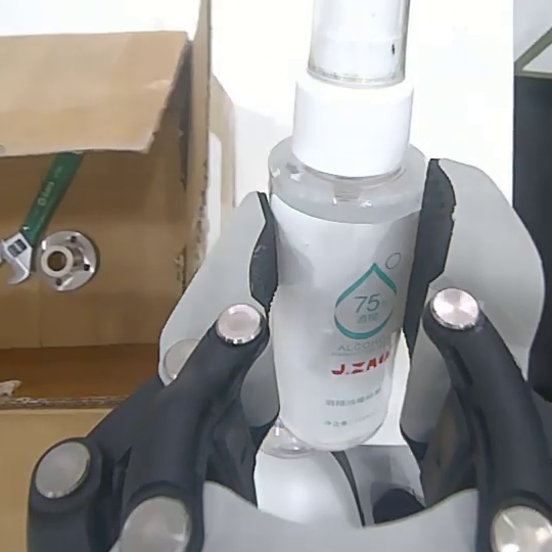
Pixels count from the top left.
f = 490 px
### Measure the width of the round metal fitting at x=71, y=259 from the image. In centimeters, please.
Approximately 5.9 cm

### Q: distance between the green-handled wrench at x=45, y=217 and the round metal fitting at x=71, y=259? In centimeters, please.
Approximately 5.0 cm

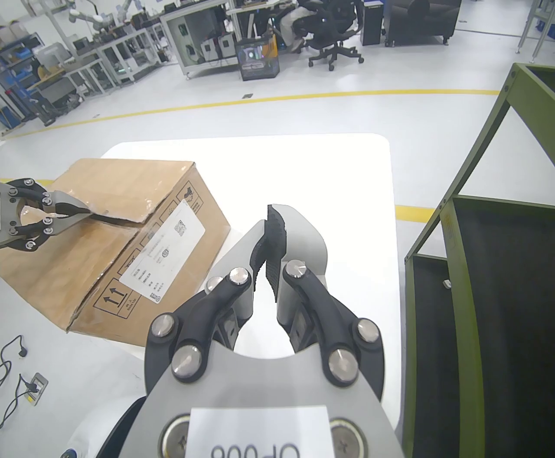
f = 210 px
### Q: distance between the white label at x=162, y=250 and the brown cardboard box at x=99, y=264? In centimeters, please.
Approximately 7.2 cm

